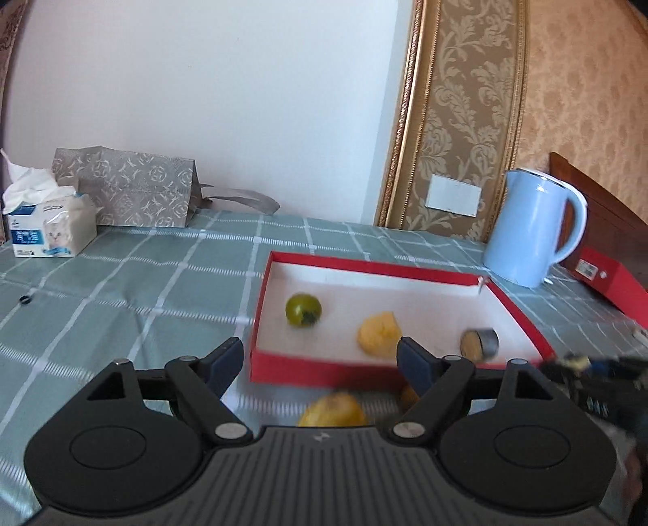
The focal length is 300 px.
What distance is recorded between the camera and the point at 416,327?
0.323 metres

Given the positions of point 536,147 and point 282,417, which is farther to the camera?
point 536,147

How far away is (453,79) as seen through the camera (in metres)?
0.617

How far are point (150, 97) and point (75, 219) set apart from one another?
0.487 meters

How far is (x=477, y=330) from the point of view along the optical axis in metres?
0.273

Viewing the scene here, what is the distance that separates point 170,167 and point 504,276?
650 mm

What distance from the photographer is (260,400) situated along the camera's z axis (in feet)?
0.668

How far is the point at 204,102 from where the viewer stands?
64.2 centimetres

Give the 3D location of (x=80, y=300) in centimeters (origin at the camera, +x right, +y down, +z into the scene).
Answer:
(-26.0, 3.4, 25.1)

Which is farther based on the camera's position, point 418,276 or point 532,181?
point 532,181

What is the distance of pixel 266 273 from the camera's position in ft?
1.063

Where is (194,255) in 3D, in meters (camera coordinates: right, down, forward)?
(-0.176, -0.020, 0.396)

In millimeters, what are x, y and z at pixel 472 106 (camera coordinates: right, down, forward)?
(406, -438, 654)

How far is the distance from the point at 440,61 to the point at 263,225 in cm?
61.0

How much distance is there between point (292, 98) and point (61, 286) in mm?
656

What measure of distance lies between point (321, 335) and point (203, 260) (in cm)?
20.4

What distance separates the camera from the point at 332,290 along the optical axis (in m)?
0.368

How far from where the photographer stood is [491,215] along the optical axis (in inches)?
31.41

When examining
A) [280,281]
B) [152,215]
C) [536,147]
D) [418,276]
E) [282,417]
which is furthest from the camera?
[536,147]

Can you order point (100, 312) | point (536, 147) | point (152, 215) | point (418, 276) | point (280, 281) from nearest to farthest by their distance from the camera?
1. point (100, 312)
2. point (280, 281)
3. point (418, 276)
4. point (152, 215)
5. point (536, 147)

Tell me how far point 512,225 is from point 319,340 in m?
0.479

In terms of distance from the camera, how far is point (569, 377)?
0.579ft
